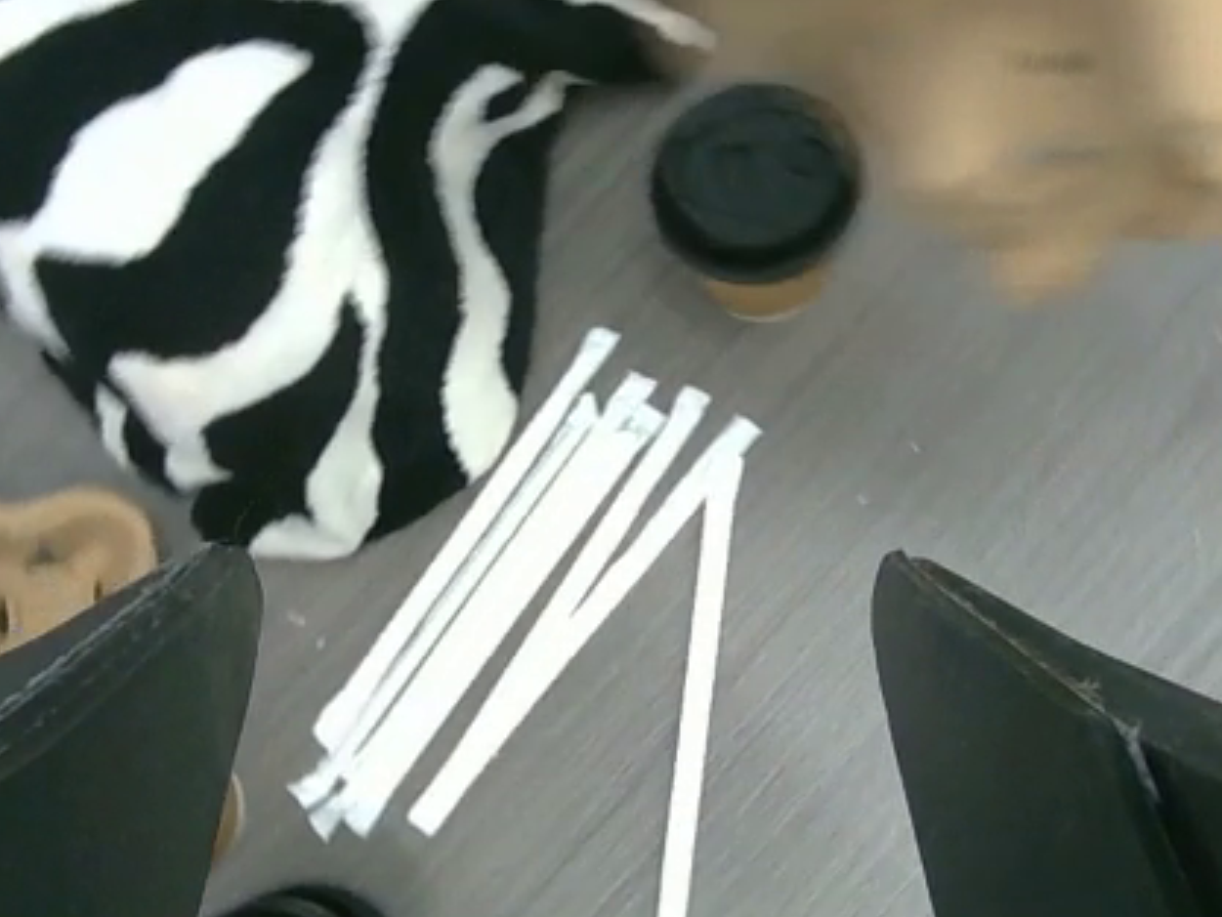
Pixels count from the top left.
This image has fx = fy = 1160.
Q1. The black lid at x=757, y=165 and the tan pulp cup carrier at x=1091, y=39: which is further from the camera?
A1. The black lid.

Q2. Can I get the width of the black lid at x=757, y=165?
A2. 8.2 centimeters.

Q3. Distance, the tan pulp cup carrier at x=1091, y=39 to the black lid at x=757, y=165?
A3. 27.6 centimeters.

